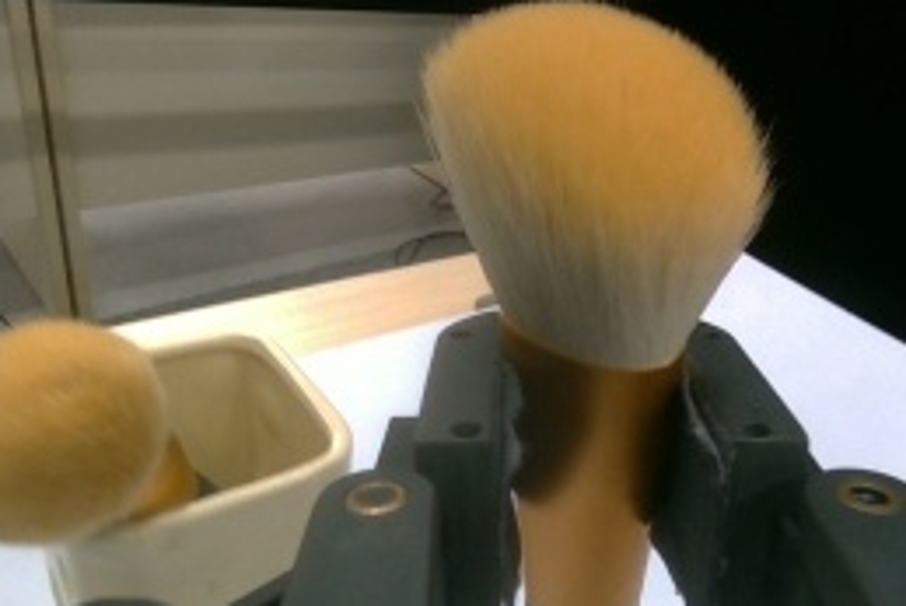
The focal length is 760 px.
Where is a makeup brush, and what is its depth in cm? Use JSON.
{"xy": [50, 453], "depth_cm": 14.2}
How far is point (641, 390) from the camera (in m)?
0.087
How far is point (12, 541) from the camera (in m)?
0.146
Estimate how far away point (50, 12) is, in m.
1.214
